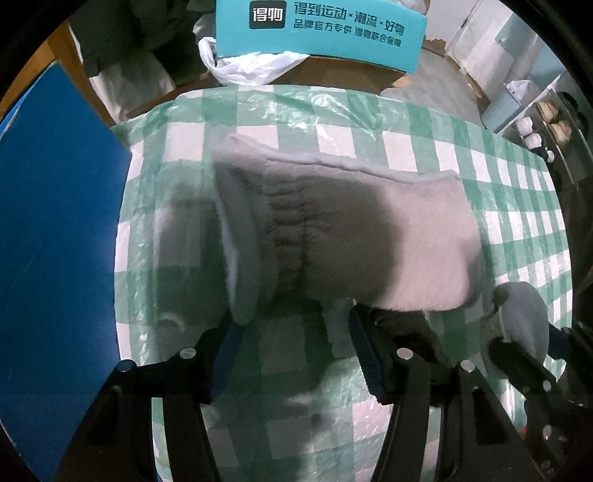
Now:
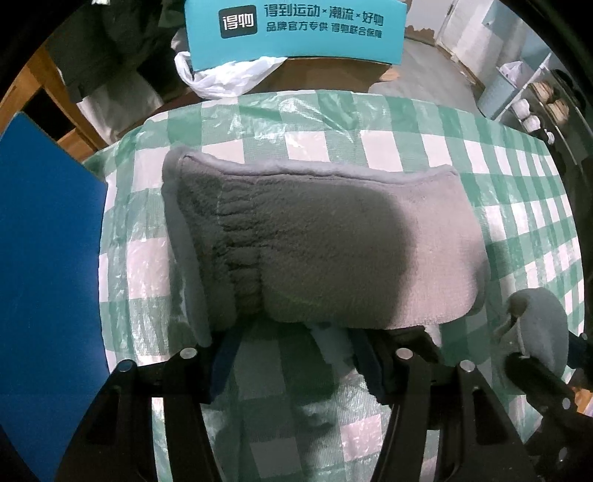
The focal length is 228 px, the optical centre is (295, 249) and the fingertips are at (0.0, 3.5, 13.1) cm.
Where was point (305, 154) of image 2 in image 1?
[334, 146]
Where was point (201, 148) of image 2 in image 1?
[236, 129]
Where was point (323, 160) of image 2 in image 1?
[351, 156]
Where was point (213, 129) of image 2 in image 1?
[248, 112]
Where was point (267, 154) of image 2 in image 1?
[298, 142]
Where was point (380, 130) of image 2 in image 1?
[399, 133]
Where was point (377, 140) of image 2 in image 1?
[397, 141]
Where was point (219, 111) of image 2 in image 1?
[255, 96]
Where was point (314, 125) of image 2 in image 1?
[343, 121]
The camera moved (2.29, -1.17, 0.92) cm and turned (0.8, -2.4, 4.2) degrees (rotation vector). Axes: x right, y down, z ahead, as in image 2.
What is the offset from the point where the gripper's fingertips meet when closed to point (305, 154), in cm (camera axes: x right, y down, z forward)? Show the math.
In image 1: (334, 146)
Lens distortion: too large to triangulate
Estimated depth ≈ 14.7 cm
Right of the camera ≈ 0.7 cm
Down from the camera ≈ -6.6 cm
Offset = (right, down, depth) - fingertips = (0.7, -6.6, 14.7) - (0.0, 3.5, 13.1) = (0.7, -10.1, 1.6) cm
Would closing now pinch that exact spot? no
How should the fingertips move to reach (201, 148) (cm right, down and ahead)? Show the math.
In image 1: (236, 129)
Lens distortion: too large to triangulate
Estimated depth ≈ 13.8 cm
Right of the camera ≈ -6.5 cm
Down from the camera ≈ -7.0 cm
Offset = (right, down, depth) - fingertips = (-6.5, -7.0, 13.8) - (0.0, 3.5, 13.1) = (-6.5, -10.5, 0.7) cm
Would closing now pinch that exact spot? no
